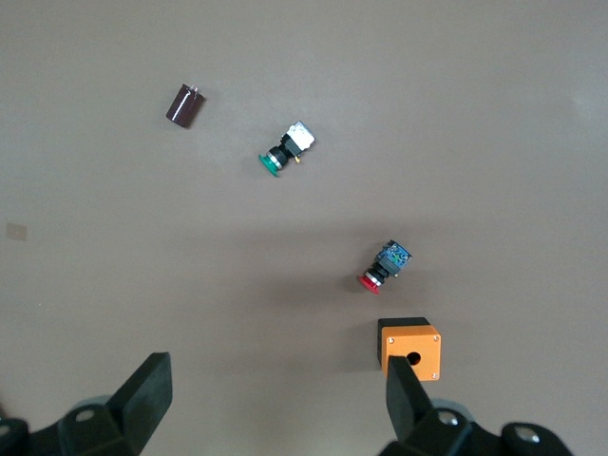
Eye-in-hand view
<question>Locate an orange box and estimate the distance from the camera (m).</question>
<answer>column 410, row 350, 0.518m</answer>
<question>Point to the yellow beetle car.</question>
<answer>I can't spot any yellow beetle car.</answer>
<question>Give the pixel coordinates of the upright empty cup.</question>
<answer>I can't tell, because I don't see any upright empty cup.</answer>
